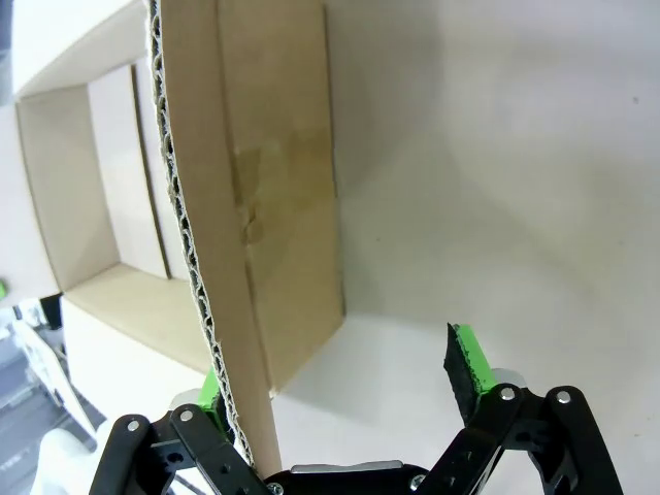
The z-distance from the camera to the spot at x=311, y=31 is 20 cm.
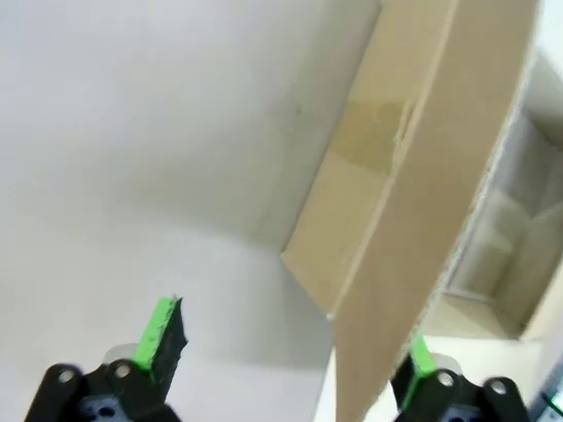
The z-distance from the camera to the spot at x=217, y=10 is 25 cm.
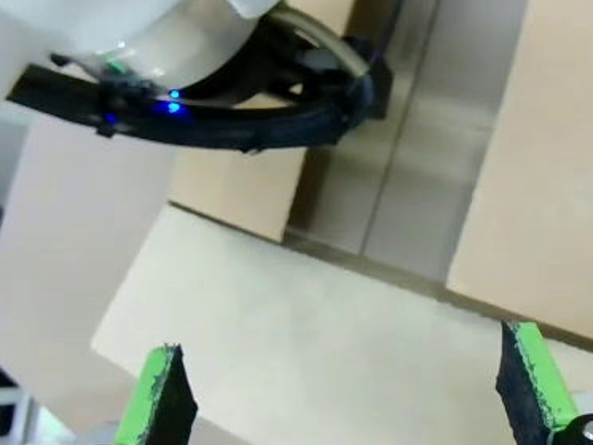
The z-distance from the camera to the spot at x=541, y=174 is 30 cm.
